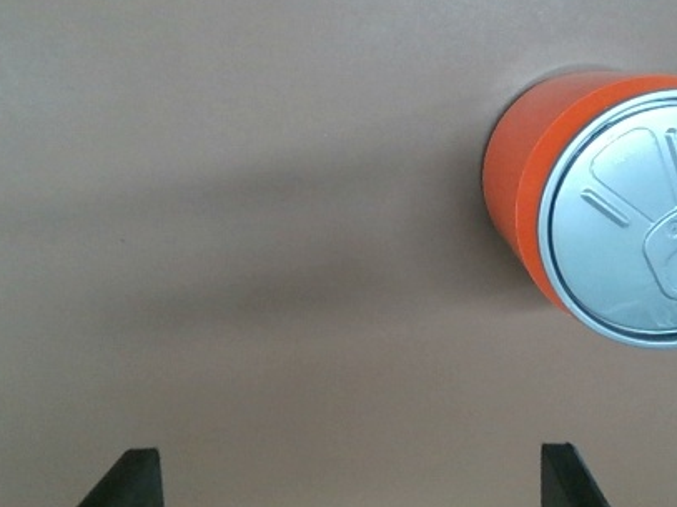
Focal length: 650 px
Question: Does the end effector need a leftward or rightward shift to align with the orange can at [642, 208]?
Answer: That's right.

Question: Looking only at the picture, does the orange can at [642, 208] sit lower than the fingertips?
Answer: No.

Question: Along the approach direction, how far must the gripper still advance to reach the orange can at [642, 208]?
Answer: Still 235 millimetres.

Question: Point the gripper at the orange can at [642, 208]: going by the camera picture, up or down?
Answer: Go up.

